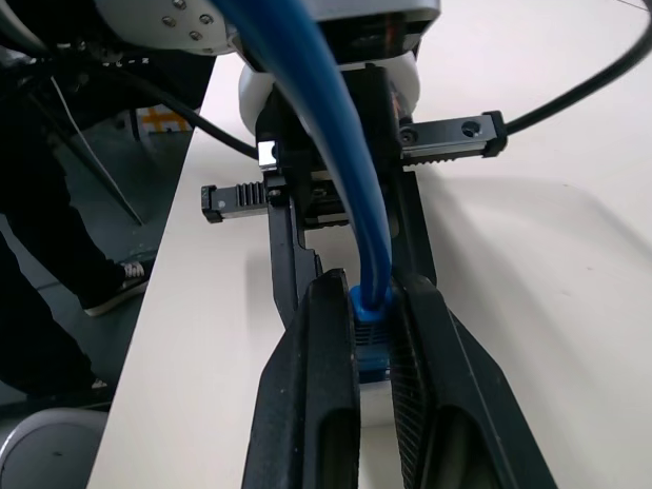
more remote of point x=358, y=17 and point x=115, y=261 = point x=115, y=261
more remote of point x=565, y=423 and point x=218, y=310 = point x=218, y=310
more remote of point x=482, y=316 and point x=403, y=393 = point x=482, y=316
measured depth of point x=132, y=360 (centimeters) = 17.0
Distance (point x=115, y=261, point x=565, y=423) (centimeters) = 125.0
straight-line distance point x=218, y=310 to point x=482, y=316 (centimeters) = 11.2
